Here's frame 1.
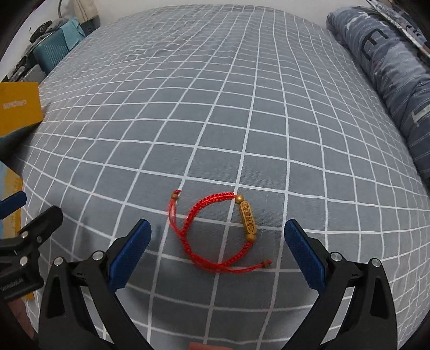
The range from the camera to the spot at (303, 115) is 8.3 in.
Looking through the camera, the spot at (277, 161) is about 6.6 in away.
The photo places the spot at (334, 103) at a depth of 9.3 in.
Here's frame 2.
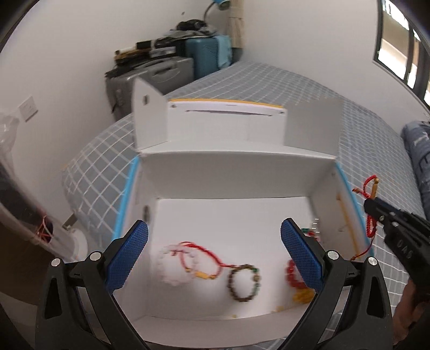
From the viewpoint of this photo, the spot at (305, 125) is 13.5 in away.
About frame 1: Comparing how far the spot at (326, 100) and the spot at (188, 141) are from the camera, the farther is the spot at (326, 100).
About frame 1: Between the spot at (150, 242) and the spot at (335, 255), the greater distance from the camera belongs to the spot at (150, 242).
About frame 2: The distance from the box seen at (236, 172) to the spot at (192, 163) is 2.8 in.
